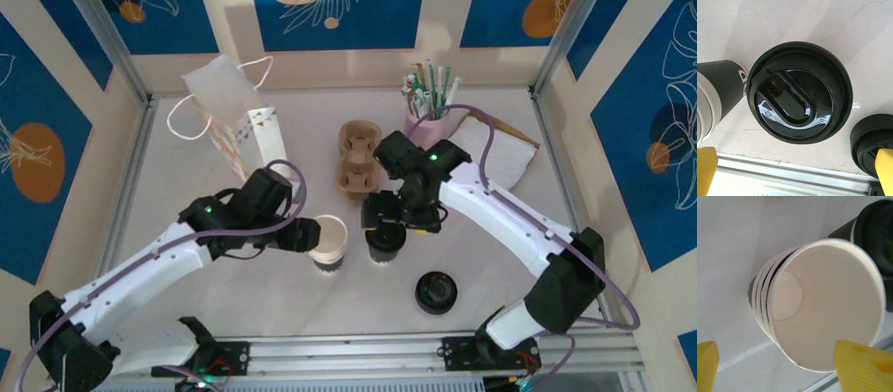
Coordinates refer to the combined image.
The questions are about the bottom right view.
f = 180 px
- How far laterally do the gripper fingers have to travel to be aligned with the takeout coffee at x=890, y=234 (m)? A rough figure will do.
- Right 0.12m.
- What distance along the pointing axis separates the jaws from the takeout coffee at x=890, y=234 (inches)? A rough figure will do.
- Approximately 5in.
